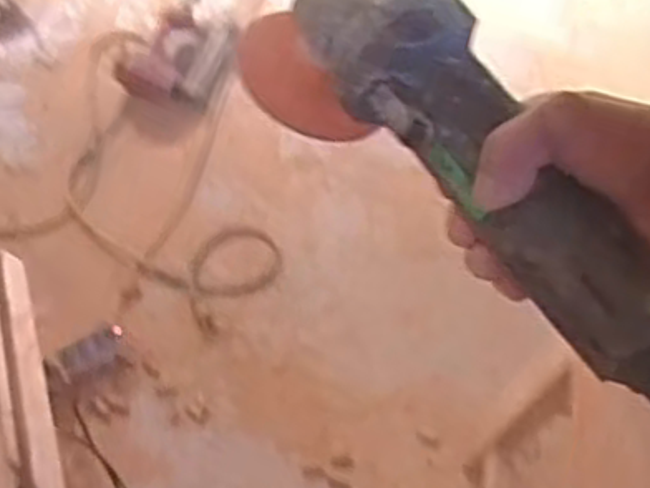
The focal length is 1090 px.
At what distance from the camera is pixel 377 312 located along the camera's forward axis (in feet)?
5.70

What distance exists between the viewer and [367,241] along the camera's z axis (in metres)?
1.80

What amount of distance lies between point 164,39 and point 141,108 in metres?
0.14

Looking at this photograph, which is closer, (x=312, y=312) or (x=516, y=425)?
(x=516, y=425)

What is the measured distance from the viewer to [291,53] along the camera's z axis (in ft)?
1.97

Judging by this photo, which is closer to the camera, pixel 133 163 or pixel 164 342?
pixel 164 342

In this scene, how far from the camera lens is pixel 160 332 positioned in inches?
64.64

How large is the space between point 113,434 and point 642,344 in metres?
1.13

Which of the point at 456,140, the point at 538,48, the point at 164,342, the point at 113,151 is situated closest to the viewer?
the point at 456,140

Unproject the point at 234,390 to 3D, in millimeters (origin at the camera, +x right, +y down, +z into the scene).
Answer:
(-134, 217, 1613)

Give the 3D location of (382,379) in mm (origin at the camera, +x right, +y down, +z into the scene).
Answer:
(86, 204, 1651)

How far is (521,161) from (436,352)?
118.2 cm

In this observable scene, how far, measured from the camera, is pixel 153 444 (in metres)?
1.52

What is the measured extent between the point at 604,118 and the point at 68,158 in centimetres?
144.6

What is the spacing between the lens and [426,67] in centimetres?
53.9

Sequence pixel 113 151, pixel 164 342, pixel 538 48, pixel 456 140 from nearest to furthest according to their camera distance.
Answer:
pixel 456 140, pixel 164 342, pixel 113 151, pixel 538 48

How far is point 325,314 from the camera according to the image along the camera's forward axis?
5.685ft

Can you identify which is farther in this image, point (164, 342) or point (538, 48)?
point (538, 48)

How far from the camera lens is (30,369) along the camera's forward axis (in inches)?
26.75

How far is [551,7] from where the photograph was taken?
2.26 meters

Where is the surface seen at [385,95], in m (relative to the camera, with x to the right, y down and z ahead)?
(0.030, -0.075, 0.547)

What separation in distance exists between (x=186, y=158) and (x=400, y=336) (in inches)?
20.50

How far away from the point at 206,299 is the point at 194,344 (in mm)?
84
